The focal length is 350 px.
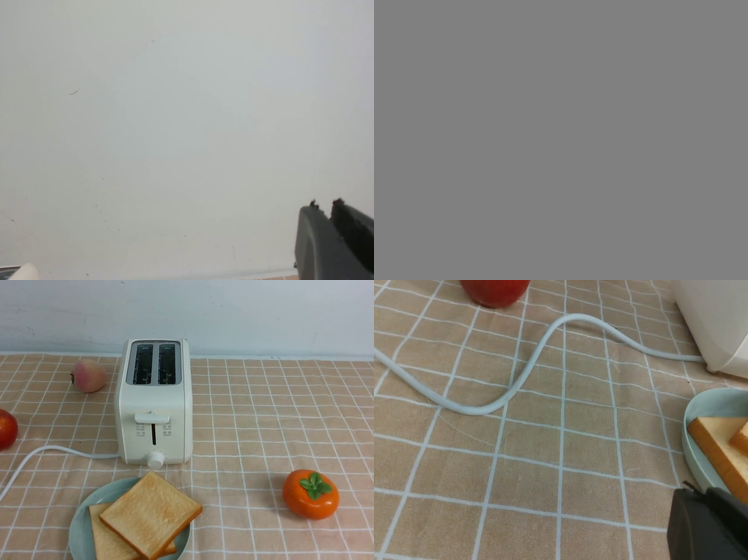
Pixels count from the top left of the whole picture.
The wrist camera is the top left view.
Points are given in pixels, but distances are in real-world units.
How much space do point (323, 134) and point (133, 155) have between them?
1.322 feet

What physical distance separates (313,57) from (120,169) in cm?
46.5

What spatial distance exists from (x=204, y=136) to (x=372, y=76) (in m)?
0.362

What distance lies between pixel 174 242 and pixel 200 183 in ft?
0.488

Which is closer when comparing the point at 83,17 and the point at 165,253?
the point at 83,17

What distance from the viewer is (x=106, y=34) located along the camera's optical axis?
0.718m

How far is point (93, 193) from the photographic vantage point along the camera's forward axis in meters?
0.770

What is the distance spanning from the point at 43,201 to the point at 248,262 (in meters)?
0.474

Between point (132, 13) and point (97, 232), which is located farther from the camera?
point (97, 232)

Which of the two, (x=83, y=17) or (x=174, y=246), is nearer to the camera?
(x=83, y=17)

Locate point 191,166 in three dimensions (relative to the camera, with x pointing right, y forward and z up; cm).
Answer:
(0.9, 75.7, -5.7)

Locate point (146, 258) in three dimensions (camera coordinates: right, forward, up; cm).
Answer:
(-9.1, 79.2, -26.8)

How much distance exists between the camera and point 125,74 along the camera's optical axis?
2.392ft

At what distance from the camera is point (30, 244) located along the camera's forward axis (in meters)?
0.791

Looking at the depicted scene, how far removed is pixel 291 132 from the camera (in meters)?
0.744

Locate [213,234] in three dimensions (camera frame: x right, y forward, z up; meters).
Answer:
(0.058, 0.780, -0.210)

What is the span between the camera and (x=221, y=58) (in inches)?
28.43

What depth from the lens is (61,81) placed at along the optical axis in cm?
73.4

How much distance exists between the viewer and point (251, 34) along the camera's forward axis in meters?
0.716

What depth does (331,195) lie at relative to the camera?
764 millimetres

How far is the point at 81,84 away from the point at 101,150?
0.144 metres
